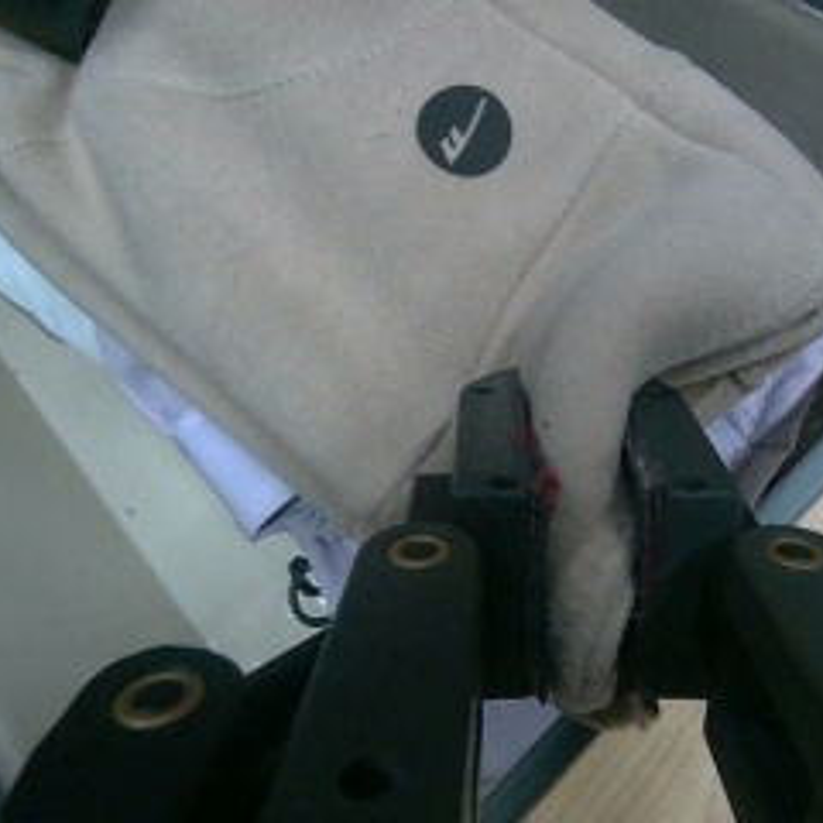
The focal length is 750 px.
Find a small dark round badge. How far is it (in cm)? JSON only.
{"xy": [464, 138], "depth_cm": 13.3}
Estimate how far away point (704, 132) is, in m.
0.122
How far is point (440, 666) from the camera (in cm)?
5.6
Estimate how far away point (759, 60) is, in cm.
12.9
